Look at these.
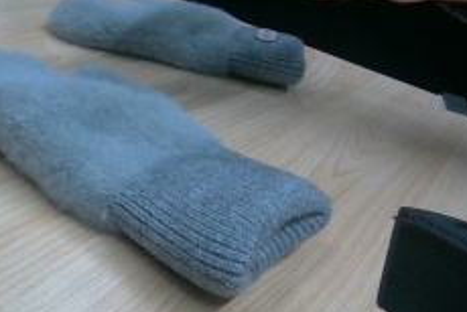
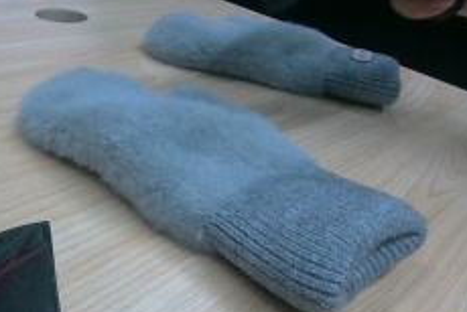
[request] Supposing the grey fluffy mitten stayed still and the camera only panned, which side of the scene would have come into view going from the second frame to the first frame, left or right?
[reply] right
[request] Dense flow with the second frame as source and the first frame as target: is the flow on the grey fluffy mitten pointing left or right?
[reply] left
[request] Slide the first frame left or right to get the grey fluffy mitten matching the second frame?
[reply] right
